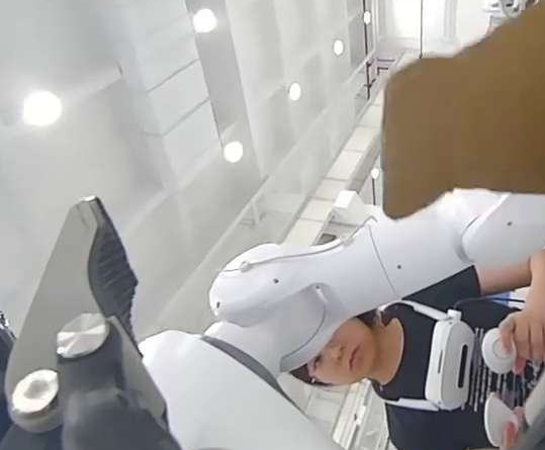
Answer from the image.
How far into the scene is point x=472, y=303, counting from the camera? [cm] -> 86.0
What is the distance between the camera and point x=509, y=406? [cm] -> 77.3
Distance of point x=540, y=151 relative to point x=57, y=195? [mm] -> 4998
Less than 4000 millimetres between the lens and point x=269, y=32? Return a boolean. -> false
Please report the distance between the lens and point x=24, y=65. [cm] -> 425.8
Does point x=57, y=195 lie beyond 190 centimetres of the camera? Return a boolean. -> true
